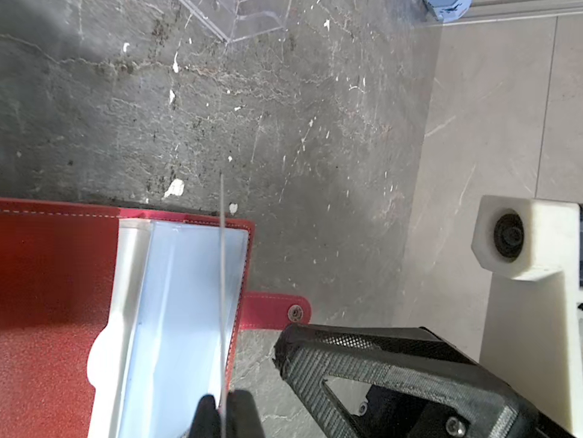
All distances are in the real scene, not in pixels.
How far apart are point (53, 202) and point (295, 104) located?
187mm

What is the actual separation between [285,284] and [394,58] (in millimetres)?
331

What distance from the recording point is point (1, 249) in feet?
0.345

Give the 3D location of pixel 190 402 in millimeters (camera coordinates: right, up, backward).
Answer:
(-52, -86, -203)

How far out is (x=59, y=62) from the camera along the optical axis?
11.9 cm

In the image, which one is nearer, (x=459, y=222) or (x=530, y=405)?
(x=530, y=405)

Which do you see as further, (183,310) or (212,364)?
(212,364)

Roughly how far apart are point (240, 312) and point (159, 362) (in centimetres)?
7.2

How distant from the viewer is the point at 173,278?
17.6 cm

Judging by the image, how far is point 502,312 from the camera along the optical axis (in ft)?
0.678

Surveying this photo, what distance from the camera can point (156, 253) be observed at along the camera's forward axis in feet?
0.538

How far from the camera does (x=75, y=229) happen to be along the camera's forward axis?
127mm

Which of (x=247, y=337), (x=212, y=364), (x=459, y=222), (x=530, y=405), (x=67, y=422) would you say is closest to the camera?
(x=67, y=422)

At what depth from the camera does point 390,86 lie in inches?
20.18

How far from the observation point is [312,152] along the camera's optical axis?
1.053 feet

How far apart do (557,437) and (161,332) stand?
6.18 inches

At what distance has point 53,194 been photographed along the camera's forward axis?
0.124 meters

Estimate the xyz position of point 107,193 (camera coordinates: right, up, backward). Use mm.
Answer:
(-71, 9, -145)

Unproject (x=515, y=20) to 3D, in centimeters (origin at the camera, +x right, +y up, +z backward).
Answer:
(40.8, 35.1, -81.6)

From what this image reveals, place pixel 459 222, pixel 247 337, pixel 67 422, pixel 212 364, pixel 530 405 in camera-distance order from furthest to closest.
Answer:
pixel 459 222 → pixel 247 337 → pixel 212 364 → pixel 530 405 → pixel 67 422

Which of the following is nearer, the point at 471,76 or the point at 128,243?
the point at 128,243

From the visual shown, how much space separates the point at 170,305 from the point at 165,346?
0.058ft

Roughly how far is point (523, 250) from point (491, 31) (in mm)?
787
